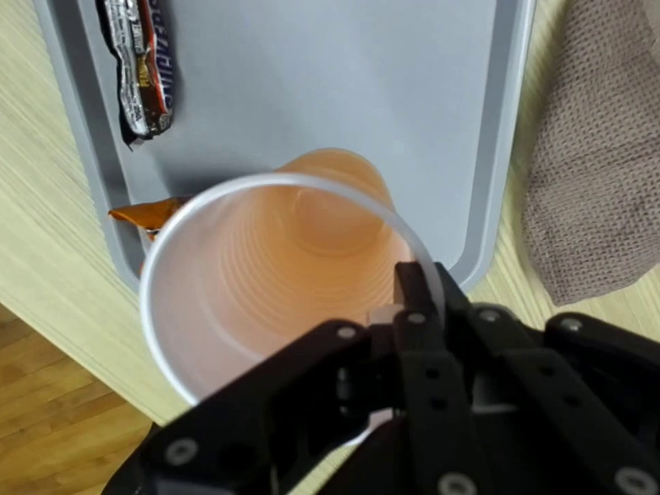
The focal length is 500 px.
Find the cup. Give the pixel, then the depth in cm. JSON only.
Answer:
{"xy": [306, 240], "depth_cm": 26.1}

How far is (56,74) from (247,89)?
12.3cm

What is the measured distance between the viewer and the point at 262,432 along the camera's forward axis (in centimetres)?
8.8

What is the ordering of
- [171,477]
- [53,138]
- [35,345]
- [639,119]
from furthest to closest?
[35,345]
[53,138]
[639,119]
[171,477]

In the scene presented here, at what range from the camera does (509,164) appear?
37.7cm

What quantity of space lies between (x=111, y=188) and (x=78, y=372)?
4.455 feet

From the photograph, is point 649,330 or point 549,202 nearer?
point 549,202

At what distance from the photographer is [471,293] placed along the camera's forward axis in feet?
1.45

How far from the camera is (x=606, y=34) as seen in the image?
0.30m

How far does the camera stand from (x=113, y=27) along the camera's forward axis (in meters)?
0.30

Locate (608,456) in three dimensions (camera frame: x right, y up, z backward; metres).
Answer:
(0.041, -0.031, -0.074)

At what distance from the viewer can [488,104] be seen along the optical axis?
34.6 cm

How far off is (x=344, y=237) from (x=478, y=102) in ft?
0.53

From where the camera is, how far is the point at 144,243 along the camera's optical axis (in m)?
0.41

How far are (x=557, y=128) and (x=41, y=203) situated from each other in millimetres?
386

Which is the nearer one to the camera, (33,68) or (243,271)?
(243,271)

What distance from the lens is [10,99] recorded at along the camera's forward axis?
0.35m

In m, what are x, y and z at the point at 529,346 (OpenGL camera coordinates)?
(0.045, -0.022, -0.113)
